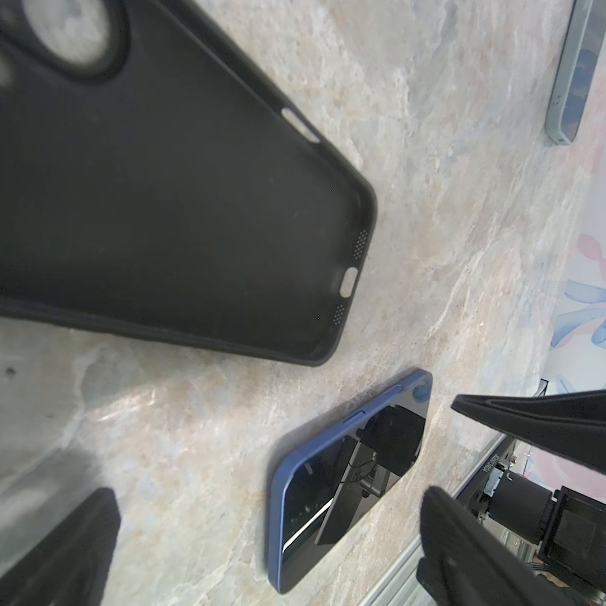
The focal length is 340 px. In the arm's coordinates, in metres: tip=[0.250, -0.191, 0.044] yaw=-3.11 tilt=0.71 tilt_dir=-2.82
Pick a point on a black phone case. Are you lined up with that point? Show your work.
Black phone case: pixel (55, 183)
Going straight down, the gripper lands at: (200, 440)
Error right in the image ≈ -0.034 m
Error up in the image ≈ 0.079 m
Image right, in the arm's axes = (cos(yaw), sin(yaw)) = (cos(-3.11), sin(-3.11)) = (-1.000, -0.032)
Image up, in the arm's axes = (-sin(yaw), cos(yaw)) = (0.032, -1.000)
Move = error right × image right + error up × image up = -0.034 × (-1.000, -0.032) + 0.079 × (0.032, -1.000) = (0.037, -0.078) m
Target = tip + move = (0.250, -0.191) + (0.037, -0.078) = (0.287, -0.269) m
Length of the move = √(0.037² + (-0.078)²) = 0.086 m
Lined up (within 0.02 m)? 0.086 ≥ 0.02, so no
